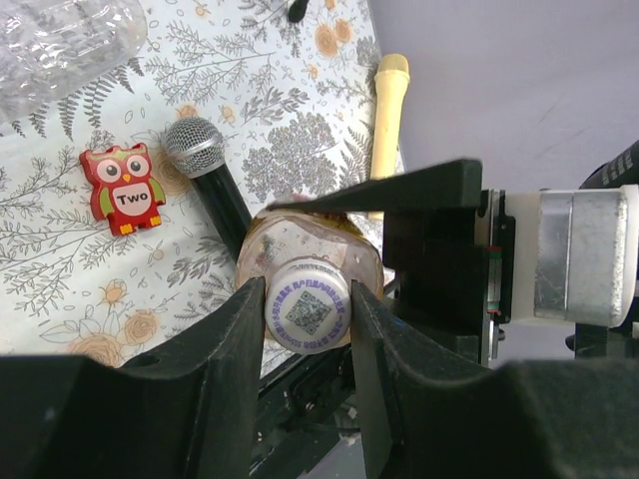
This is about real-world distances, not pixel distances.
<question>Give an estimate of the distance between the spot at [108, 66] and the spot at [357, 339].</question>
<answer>~11.8 inches</answer>
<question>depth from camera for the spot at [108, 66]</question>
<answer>~11.7 inches</answer>
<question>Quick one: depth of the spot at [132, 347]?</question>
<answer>~13.1 inches</answer>
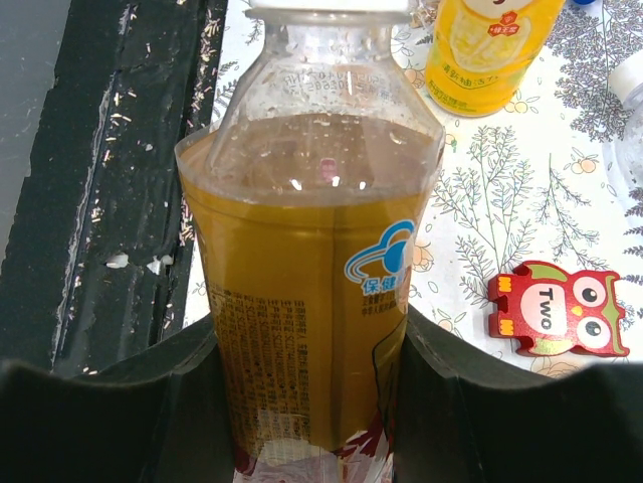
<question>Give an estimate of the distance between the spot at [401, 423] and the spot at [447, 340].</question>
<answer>~1.0 inches</answer>
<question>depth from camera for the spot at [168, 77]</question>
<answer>~12.8 inches</answer>
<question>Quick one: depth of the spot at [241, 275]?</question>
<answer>~3.0 inches</answer>
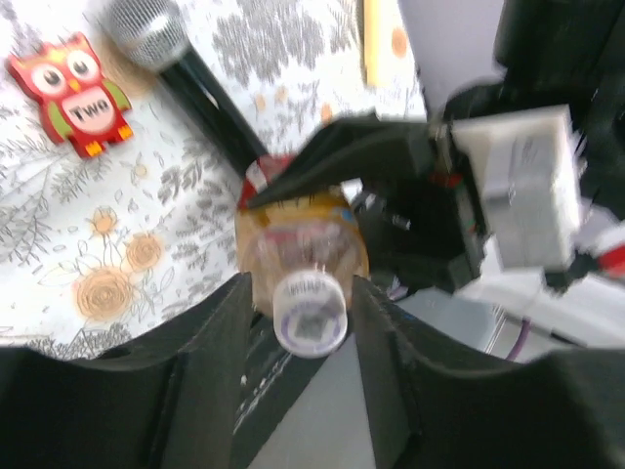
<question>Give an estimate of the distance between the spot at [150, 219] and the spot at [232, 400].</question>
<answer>~8.8 inches</answer>
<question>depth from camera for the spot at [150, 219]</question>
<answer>~12.1 inches</answer>
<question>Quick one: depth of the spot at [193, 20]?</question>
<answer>~12.3 inches</answer>
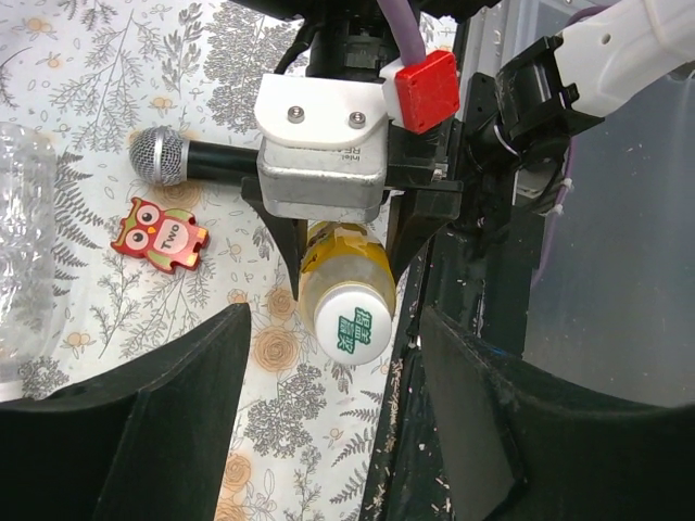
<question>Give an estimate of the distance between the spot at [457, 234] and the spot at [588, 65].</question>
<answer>~7.5 inches</answer>
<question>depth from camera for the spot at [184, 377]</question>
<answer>~3.5 inches</answer>
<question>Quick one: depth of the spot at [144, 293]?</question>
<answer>~14.4 inches</answer>
